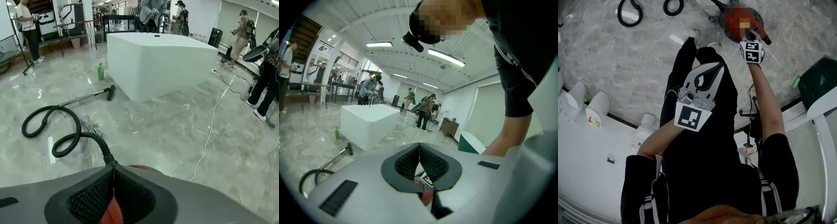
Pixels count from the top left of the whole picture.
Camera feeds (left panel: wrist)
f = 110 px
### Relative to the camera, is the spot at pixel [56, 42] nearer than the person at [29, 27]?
Nope.

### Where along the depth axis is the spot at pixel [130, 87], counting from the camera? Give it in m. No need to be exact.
1.12 metres.

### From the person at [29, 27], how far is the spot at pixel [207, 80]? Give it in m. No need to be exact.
3.78 metres.

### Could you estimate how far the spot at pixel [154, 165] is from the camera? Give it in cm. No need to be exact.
74 centimetres.

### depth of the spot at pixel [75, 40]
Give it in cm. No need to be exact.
249 centimetres.

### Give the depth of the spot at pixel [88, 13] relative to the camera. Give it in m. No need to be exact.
2.29 metres.

